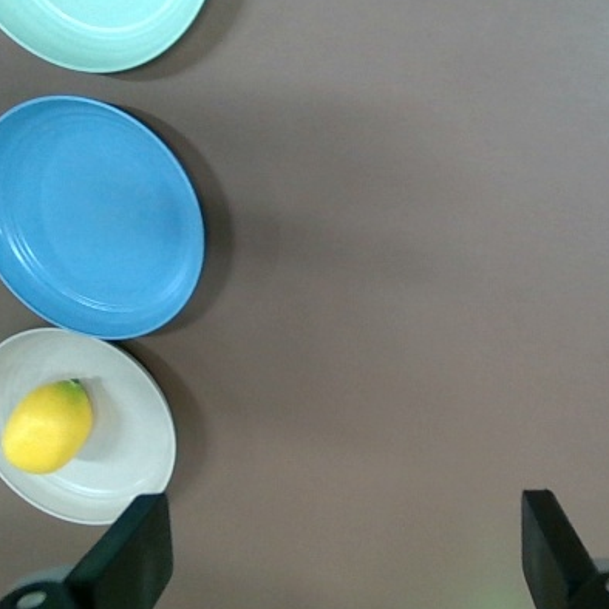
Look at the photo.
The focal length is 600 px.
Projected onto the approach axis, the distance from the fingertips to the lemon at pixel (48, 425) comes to 12.8 inches.
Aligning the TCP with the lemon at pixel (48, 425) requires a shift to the left.
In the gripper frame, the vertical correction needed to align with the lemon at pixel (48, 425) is 3.9 inches down.
